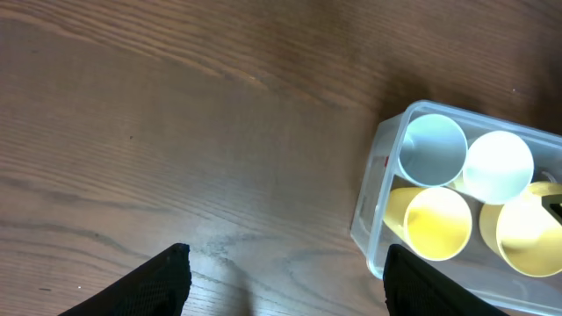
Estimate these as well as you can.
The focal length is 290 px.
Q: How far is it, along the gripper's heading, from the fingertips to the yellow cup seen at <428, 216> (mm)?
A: 194 mm
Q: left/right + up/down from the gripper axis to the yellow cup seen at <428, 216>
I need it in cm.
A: right by 16.8 cm, down by 13.2 cm
